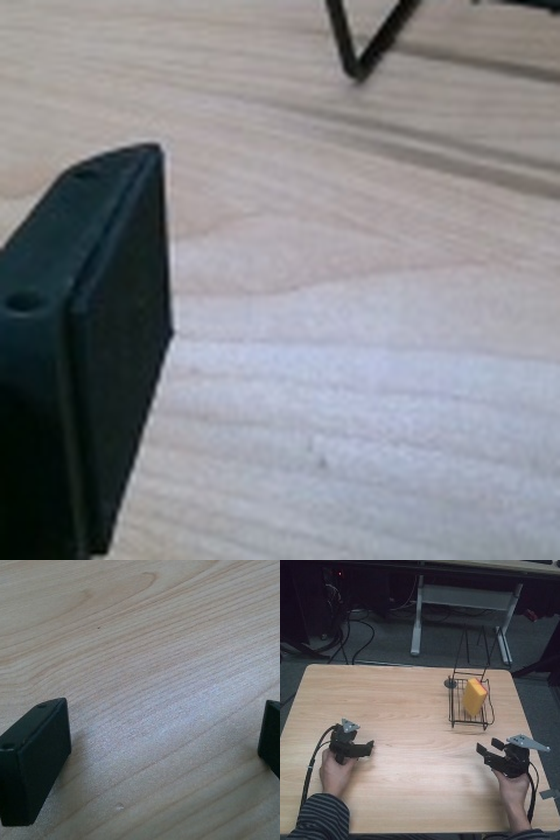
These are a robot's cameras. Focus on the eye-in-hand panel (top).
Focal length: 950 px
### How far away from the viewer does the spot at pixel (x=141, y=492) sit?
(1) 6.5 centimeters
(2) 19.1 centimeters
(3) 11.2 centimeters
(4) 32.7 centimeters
(2) 19.1 centimeters

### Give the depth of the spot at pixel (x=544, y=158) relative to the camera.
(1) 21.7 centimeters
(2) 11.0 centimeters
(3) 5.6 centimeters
(1) 21.7 centimeters

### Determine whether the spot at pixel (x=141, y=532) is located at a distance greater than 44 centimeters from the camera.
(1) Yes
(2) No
(2) No

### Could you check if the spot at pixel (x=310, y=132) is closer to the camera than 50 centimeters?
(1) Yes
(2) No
(1) Yes

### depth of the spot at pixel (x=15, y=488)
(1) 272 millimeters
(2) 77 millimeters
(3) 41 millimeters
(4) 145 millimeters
(2) 77 millimeters

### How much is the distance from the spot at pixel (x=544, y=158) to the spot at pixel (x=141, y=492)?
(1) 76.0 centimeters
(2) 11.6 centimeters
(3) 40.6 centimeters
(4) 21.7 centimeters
(2) 11.6 centimeters

